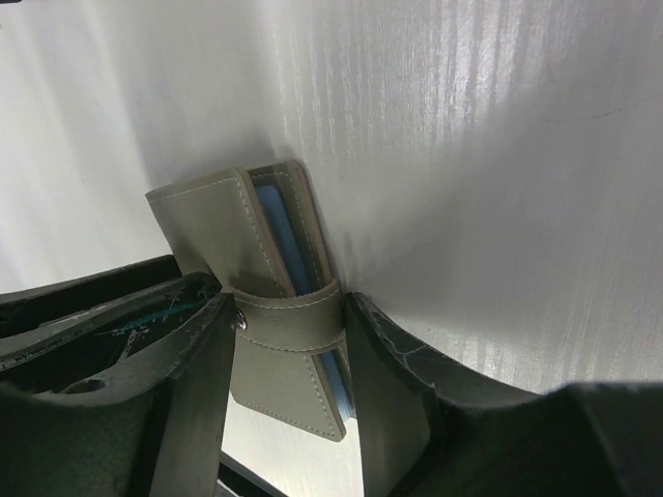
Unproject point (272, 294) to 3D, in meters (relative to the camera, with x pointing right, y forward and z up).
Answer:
(-0.019, 0.147, -0.015)

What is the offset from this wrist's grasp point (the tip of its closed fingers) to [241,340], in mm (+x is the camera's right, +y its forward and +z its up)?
(-19, 12, -16)

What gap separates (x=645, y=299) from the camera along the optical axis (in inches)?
3.95

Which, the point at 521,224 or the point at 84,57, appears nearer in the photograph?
the point at 521,224

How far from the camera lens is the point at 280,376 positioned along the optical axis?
15.9 cm

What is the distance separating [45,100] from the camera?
8.83 inches

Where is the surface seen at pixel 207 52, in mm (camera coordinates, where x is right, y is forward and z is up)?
(-40, 142, 63)

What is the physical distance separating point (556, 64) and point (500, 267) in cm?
4.8

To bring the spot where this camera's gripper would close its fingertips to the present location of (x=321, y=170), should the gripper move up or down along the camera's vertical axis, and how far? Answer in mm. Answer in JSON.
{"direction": "up", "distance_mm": 41}

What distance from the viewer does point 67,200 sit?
0.863ft

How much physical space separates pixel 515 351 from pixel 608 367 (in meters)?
0.02

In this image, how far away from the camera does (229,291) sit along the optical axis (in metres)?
0.16

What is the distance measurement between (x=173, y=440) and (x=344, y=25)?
0.10m

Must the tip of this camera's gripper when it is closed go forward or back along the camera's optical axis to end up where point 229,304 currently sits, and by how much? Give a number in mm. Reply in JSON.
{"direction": "back", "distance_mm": 19}

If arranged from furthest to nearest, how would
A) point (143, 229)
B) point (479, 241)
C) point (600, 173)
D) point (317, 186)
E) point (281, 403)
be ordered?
point (143, 229) → point (281, 403) → point (317, 186) → point (479, 241) → point (600, 173)

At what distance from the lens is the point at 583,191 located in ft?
0.32

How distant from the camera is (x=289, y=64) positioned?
4.95 inches

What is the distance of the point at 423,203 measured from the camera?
121 mm

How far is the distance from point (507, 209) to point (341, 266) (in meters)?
0.06

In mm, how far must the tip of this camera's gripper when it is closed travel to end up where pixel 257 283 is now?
12

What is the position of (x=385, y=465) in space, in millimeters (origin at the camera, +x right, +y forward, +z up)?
(10, 84, -40)

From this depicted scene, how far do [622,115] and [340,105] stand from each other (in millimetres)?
64

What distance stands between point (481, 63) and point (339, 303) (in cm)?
8.2

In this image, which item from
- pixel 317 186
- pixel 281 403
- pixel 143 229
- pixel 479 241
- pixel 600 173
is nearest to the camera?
pixel 600 173

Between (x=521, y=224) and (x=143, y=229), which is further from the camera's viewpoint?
(x=143, y=229)

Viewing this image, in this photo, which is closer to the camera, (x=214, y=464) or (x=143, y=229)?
(x=214, y=464)

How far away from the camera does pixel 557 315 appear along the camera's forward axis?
113 mm
